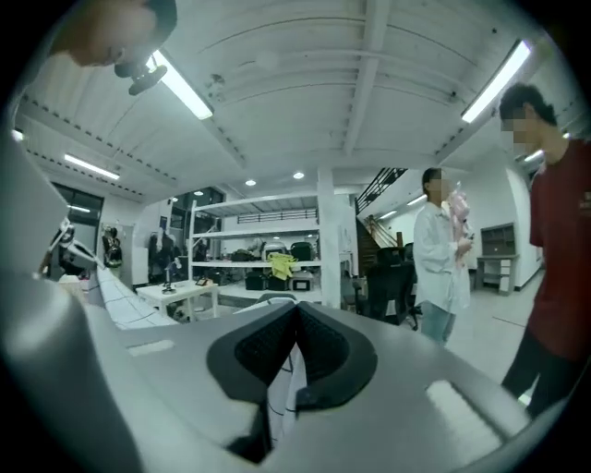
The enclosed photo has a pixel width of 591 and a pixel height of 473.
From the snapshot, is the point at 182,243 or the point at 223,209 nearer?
the point at 223,209

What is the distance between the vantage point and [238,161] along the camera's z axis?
2.127m

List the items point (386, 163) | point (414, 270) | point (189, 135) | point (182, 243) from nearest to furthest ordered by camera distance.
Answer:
1. point (414, 270)
2. point (189, 135)
3. point (386, 163)
4. point (182, 243)

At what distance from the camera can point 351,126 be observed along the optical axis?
1513 mm

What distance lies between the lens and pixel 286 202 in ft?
6.329

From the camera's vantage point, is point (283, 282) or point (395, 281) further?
point (283, 282)

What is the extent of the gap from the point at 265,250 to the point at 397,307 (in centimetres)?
162.4

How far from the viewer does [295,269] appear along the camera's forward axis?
1.818 meters

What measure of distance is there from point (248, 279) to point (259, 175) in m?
1.865

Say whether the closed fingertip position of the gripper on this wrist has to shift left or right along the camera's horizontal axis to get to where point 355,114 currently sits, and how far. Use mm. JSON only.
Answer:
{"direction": "right", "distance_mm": 679}

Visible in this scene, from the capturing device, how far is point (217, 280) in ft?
6.074

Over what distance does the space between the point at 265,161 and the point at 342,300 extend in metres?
2.680

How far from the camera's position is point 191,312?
1.555 metres

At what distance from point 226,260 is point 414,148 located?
12.360 feet

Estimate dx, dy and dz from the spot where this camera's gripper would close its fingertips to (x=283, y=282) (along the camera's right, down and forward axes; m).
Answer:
(-0.182, 0.561, 1.659)

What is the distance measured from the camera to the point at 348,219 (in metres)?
4.061

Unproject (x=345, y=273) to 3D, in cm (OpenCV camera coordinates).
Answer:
(152.5, 124.6, 428.8)

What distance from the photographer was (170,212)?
3958mm

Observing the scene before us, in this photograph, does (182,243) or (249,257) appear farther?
(182,243)

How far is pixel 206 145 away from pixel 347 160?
2.343 metres

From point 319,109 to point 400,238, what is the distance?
386.0 cm

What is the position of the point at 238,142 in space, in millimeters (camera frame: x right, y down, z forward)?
(-936, -1452, 1859)

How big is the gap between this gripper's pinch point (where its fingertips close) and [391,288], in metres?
1.413

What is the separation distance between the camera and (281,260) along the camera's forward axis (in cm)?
160.2

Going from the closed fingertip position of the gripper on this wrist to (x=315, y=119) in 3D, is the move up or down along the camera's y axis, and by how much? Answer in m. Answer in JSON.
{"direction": "up", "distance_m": 1.589}

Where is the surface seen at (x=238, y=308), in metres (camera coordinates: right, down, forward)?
(-1.031, 1.258, 2.147)

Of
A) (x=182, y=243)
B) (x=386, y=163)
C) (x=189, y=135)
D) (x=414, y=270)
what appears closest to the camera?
(x=414, y=270)
